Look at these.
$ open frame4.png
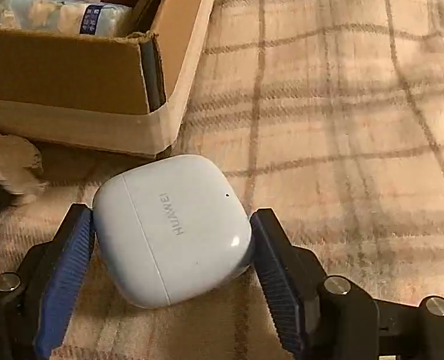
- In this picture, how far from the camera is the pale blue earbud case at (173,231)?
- 10.8cm, roughly.
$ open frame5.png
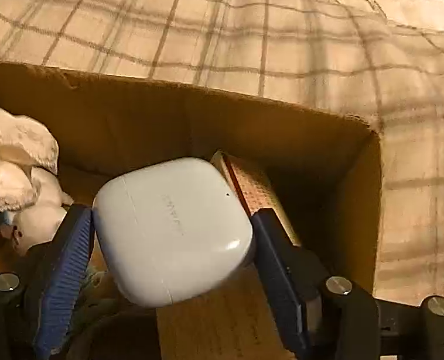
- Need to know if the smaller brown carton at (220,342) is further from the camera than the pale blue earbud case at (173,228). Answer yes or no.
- Yes
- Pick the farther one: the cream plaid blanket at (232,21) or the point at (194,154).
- That's the cream plaid blanket at (232,21).
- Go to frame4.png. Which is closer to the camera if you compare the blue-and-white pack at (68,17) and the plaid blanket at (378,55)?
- Should be the blue-and-white pack.
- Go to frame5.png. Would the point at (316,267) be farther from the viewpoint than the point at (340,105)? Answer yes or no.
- No
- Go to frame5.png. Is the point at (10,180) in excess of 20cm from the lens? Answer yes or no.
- No
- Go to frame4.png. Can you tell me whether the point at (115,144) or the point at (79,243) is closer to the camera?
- The point at (79,243) sits closer.
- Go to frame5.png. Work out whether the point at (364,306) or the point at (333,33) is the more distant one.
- Probably the point at (333,33).
